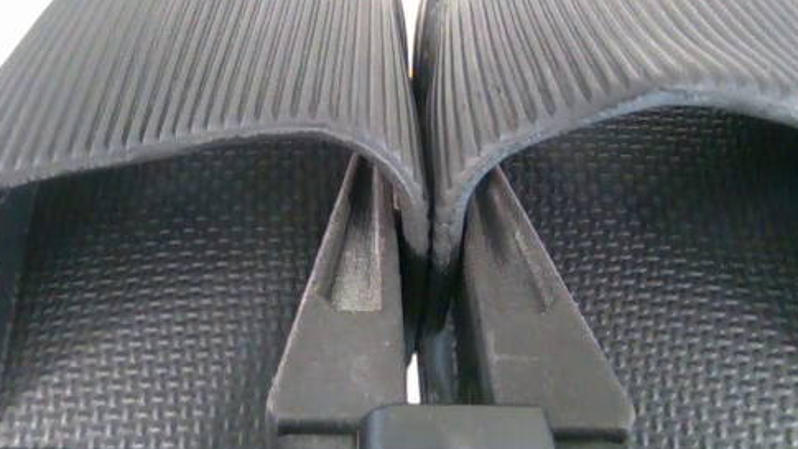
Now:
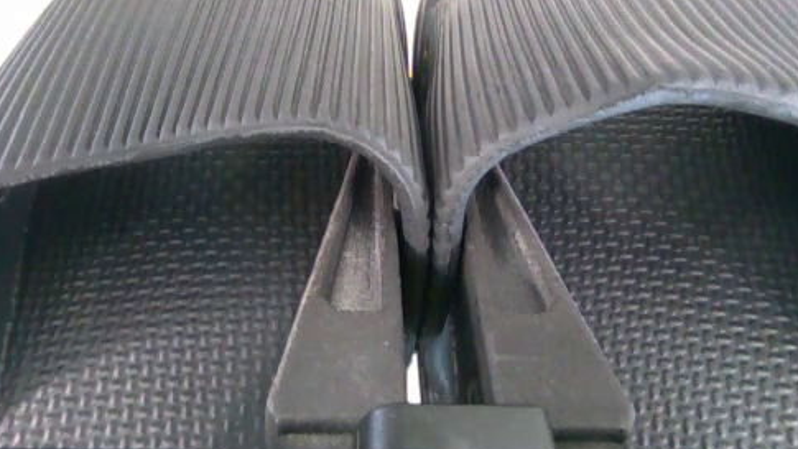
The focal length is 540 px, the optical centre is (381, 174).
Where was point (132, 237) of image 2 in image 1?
moved
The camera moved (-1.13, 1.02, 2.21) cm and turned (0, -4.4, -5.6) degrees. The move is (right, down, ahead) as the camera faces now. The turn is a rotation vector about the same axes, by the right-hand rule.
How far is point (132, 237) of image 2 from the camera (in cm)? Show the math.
Match in image 1: it moved, so can't triangulate
Depth: about 11.8 cm
